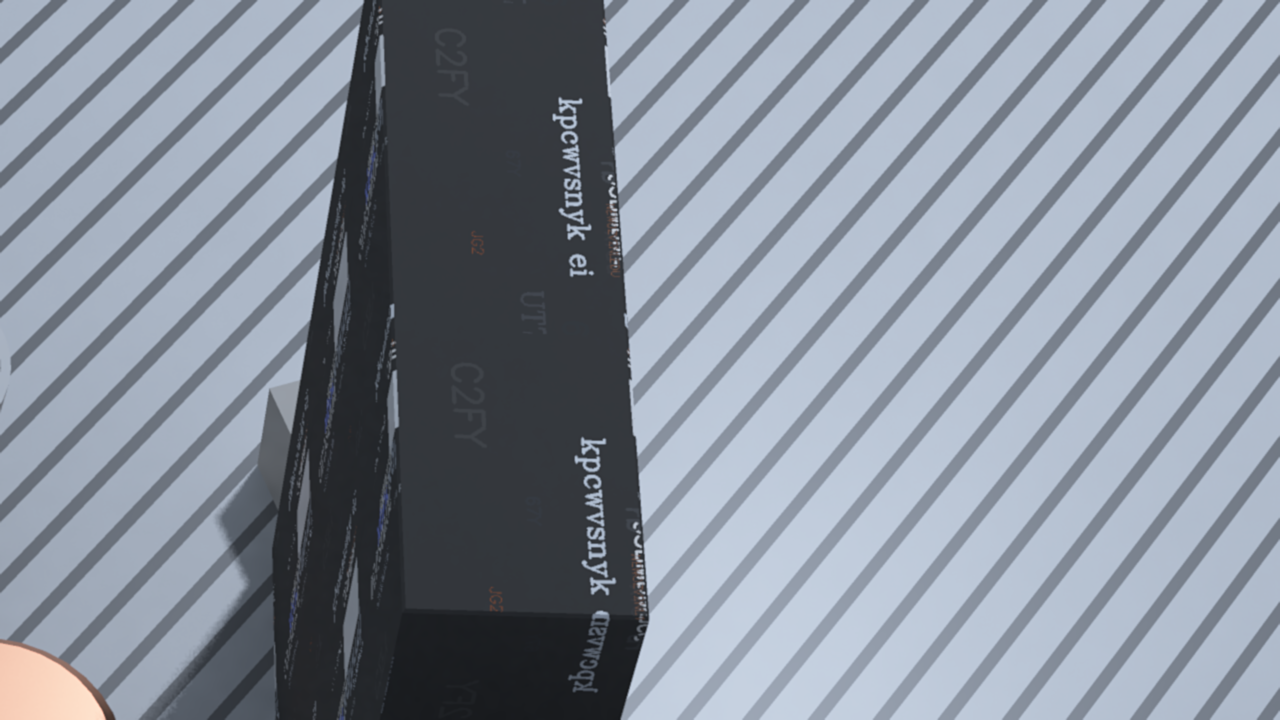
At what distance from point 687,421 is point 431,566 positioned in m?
0.41

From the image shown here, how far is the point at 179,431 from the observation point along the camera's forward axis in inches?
60.24

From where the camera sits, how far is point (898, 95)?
1.66m

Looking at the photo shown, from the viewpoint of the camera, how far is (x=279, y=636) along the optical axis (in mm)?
1471

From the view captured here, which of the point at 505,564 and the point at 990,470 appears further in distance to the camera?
the point at 990,470

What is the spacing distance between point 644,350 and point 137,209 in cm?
17.3

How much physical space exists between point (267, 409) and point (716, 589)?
15.4 centimetres

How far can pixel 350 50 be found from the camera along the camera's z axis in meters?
1.63

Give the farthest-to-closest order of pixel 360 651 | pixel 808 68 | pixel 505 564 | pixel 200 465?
pixel 808 68, pixel 200 465, pixel 360 651, pixel 505 564

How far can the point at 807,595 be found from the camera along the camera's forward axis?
1.53 metres

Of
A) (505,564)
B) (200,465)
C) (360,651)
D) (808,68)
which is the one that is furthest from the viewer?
(808,68)

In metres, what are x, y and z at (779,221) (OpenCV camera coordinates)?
(0.047, -0.047, 1.616)

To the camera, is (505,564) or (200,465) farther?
(200,465)

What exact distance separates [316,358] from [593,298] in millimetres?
197

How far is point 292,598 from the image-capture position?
1.43 meters

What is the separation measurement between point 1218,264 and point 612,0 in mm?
227

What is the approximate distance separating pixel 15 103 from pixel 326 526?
0.31 metres

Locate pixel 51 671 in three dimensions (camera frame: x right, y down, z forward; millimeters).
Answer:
(-175, 93, 1431)

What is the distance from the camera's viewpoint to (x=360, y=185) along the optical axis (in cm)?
128.1

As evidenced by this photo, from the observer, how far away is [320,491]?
1359 millimetres

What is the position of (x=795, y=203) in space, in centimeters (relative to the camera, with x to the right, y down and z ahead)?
(5.2, -5.3, 162.2)

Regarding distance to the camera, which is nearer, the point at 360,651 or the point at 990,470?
the point at 360,651

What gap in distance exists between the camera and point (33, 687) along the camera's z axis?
142.7cm
